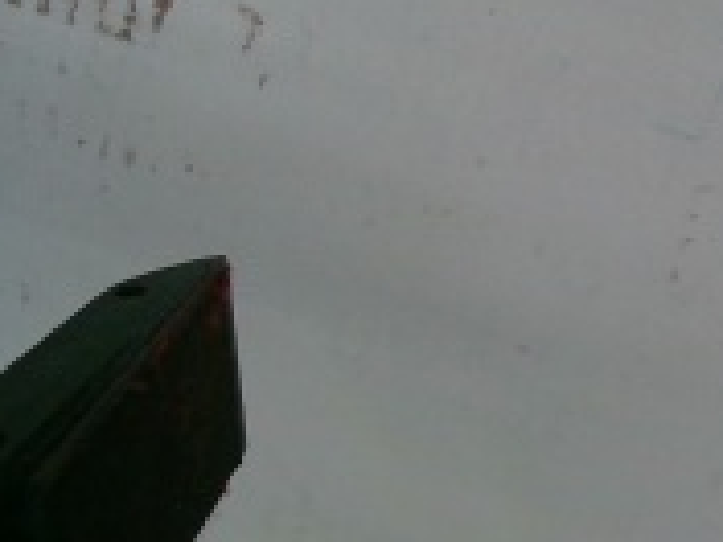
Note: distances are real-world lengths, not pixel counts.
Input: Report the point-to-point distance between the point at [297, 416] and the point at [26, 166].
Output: About 0.137 m
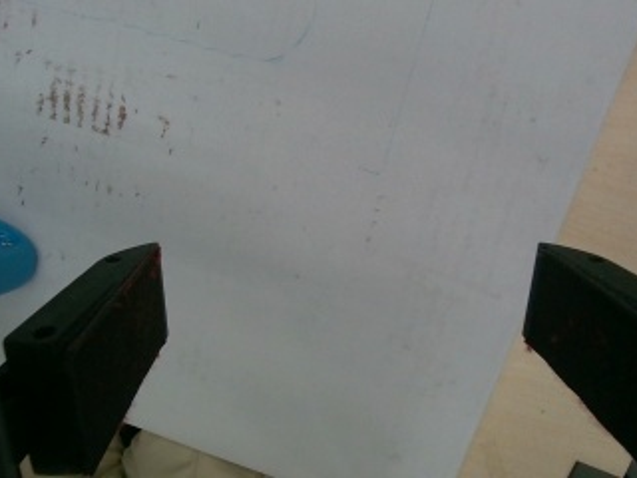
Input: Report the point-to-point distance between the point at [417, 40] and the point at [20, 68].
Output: About 0.291 m
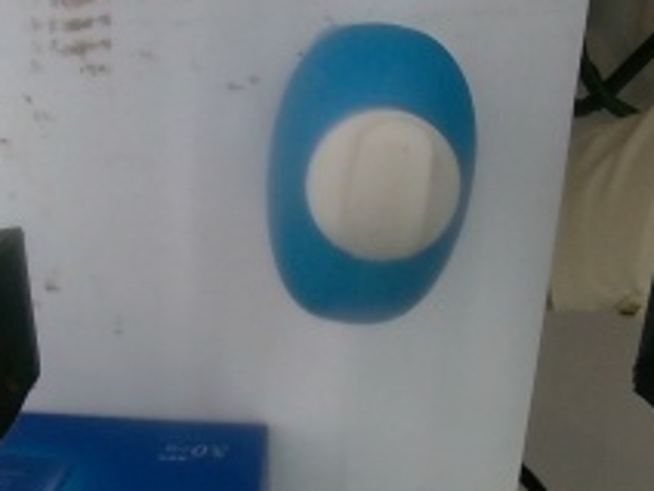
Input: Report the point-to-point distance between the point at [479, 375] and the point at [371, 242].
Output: About 0.248 m
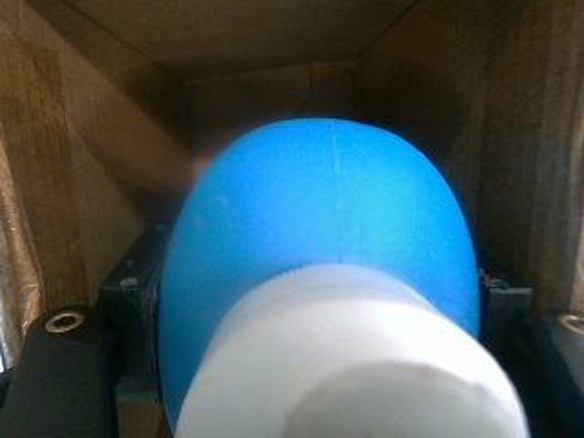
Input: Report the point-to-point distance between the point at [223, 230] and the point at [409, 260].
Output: About 0.034 m
